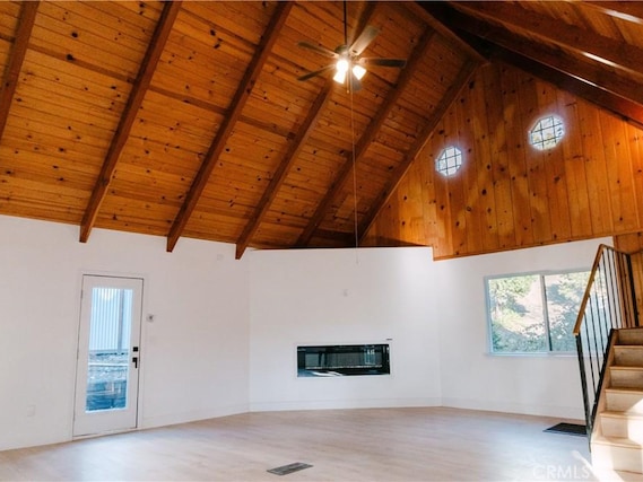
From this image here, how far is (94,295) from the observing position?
6559 mm

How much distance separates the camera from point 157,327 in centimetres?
709

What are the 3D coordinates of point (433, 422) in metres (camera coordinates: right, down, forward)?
(1.48, 2.40, 6.46)

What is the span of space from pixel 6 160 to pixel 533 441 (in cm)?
656

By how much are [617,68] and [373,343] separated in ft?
16.6

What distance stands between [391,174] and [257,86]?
3169mm

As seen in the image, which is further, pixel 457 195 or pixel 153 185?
pixel 457 195

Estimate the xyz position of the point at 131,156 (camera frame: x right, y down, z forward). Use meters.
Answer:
(-2.38, -1.06, 6.25)

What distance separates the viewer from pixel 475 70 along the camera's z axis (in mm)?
7921

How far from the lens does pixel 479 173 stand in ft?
25.4

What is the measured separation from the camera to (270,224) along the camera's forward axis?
8260 millimetres

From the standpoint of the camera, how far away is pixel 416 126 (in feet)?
27.2

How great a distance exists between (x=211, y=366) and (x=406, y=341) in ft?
10.1

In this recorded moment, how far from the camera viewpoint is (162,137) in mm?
6267

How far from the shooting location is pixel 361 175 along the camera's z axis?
833 centimetres

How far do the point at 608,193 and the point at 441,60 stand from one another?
3115 millimetres

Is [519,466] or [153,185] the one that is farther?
[153,185]

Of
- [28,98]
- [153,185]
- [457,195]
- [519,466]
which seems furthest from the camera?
[457,195]

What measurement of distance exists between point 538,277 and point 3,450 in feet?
23.0

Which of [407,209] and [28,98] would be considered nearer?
[28,98]

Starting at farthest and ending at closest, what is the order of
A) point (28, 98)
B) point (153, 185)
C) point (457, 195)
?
point (457, 195)
point (153, 185)
point (28, 98)

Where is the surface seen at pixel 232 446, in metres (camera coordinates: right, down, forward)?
(-1.00, 2.31, 5.57)

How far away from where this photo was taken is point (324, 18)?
6239 millimetres
